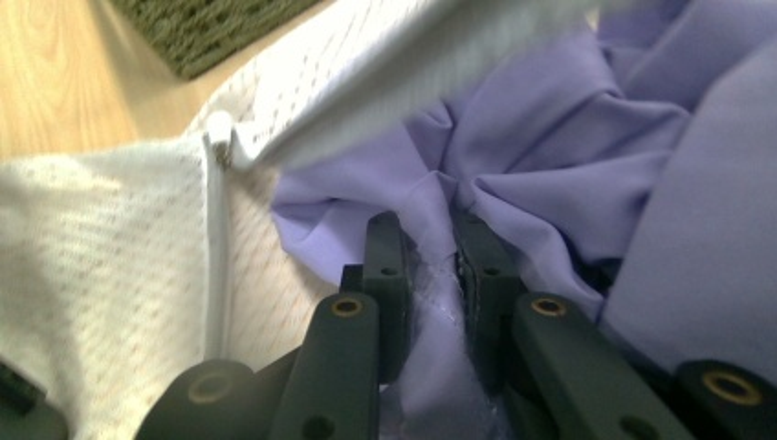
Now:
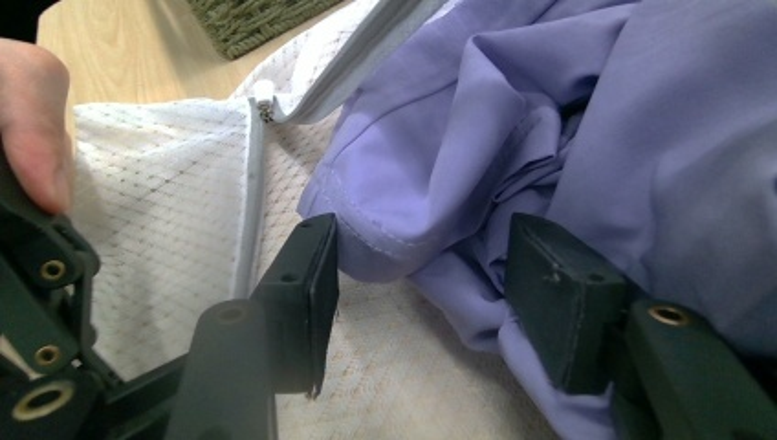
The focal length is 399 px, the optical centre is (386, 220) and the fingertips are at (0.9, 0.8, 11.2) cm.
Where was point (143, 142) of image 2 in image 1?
[82, 200]
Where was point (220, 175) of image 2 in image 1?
[177, 241]
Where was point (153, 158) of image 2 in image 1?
[95, 222]
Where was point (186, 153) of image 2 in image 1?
[134, 212]
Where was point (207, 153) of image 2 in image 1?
[160, 211]
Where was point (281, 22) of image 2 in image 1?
[243, 34]
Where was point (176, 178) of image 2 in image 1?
[126, 249]
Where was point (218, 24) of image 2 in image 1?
[169, 41]
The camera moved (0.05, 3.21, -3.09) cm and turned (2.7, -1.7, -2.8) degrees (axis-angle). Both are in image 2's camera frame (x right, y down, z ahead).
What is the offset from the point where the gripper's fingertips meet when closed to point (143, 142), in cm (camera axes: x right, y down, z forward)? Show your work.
Match in image 1: (82, 200)
Lens distortion: small
Without the rotation = (82, 200) rotated by (-2.7, 1.7, 2.8) degrees = (102, 205)
Shift in y = 205 - 142 = 63 px
Pixels from centre = 205 - 220 = -15 px
Depth = (focal length * move down - pixels from centre * move ahead) / shift = (399 * 3.21 - (-15) * (-3.09)) / 63 = (1280.79 - 46.35) / 63 = 1234.44 / 63 = 19.6 cm
Right of the camera ~ -12.1 cm
Down from the camera ~ -3.9 cm
From the fingertips = (right, down, depth) - fingertips = (-12.1, -3.9, 19.6) - (0.9, 0.8, 11.2) = (-13.0, -4.7, 8.4) cm
Between the fingers? no
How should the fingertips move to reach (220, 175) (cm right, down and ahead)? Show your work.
Match in image 1: (177, 241)
Lens distortion: small
Without the rotation = (177, 241) rotated by (-2.7, 1.7, 2.8) degrees = (190, 250)
Shift in y = 250 - 175 = 75 px
Pixels from centre = 250 - 220 = 30 px
Depth = (focal length * move down - pixels from centre * move ahead) / shift = (399 * 3.21 - 30 * (-3.09)) / 75 = (1280.79 - (-92.7)) / 75 = 1373.49 / 75 = 18.3 cm
Right of the camera = (x - centre x) * depth / focal length = (220 - 386) * 18.3 / 399 = -7.6 cm
Down from the camera = (y - centre y) * depth / focal length = (175 - 220) * 18.3 / 399 = -2.1 cm
From the fingertips = (right, down, depth) - fingertips = (-7.6, -2.1, 18.3) - (0.9, 0.8, 11.2) = (-8.5, -2.9, 7.1) cm
Between the fingers? no
